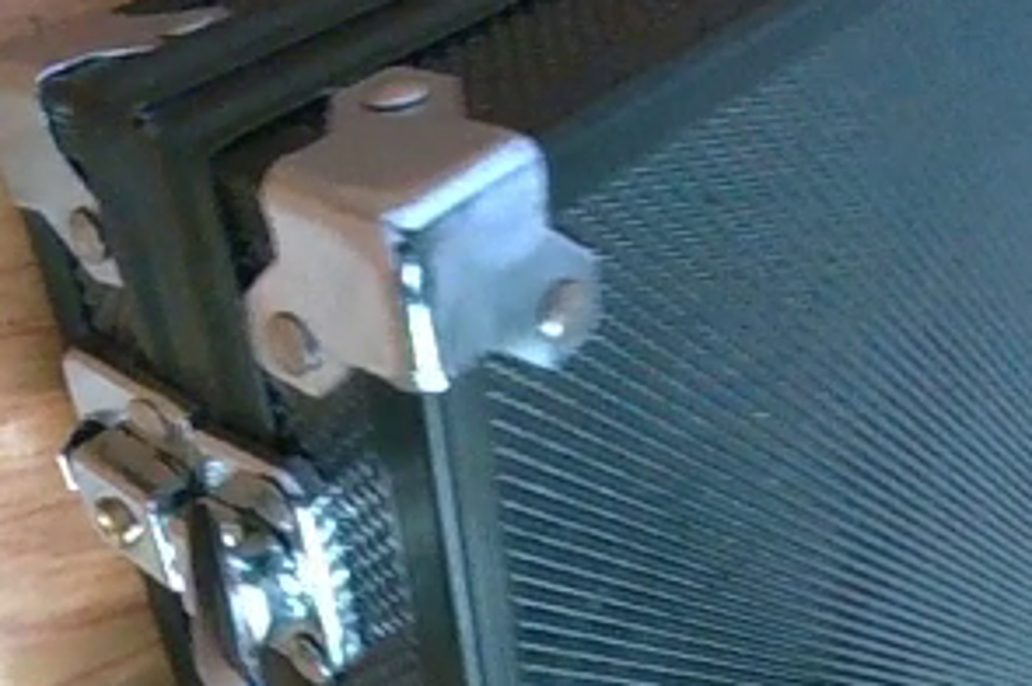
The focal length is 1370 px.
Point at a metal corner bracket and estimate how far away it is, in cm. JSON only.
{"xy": [418, 267], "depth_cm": 10.4}
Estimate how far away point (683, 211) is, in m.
0.132
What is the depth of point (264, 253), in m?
0.115
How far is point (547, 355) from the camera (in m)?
0.119
